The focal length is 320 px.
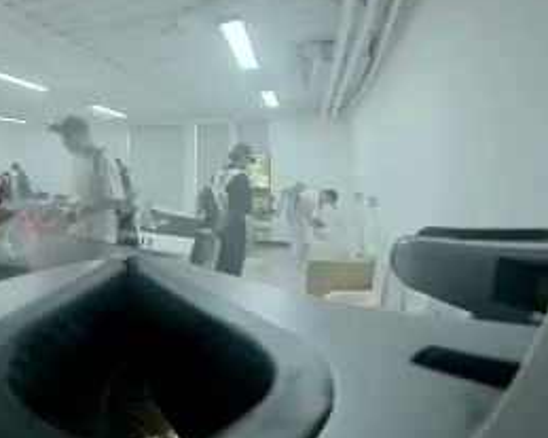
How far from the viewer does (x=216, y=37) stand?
112.01 inches

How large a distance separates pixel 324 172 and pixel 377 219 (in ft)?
5.002

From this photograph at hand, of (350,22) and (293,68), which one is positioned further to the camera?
(293,68)

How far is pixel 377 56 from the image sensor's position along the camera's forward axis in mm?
3254

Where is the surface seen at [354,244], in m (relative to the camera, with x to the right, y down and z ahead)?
(1.071, 0.353, 4.790)

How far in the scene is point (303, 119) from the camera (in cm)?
564.8

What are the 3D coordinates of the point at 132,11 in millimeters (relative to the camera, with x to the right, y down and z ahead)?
(-1209, -1926, 2384)

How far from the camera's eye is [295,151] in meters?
5.725

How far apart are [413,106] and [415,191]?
72.3 centimetres

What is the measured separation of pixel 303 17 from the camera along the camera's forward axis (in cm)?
302.4

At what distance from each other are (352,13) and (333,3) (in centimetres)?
65.5

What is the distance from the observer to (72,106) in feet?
13.245

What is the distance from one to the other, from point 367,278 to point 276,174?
2.819 meters

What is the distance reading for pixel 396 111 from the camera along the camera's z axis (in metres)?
3.407

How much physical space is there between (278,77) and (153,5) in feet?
8.922

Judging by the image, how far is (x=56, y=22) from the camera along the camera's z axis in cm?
228.7

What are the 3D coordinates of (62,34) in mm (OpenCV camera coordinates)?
(-2212, -1962, 2568)

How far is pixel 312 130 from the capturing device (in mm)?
5691

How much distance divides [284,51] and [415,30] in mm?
1897
